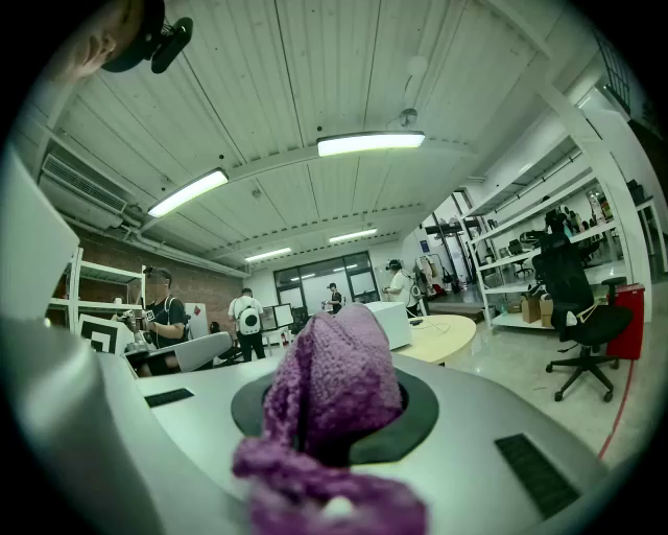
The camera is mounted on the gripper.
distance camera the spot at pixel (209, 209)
2.11 m or so.
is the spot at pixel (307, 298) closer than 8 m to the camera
Yes.
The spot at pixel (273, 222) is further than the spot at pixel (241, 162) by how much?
Close to 1.55 m.
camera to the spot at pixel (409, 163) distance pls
About 2.18 m from the camera.
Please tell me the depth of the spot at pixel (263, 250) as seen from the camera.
4.27 m, roughly.
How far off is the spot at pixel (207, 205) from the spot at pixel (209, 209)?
That's roughly 0.11 m.
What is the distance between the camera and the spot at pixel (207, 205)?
That's 2.01 m.
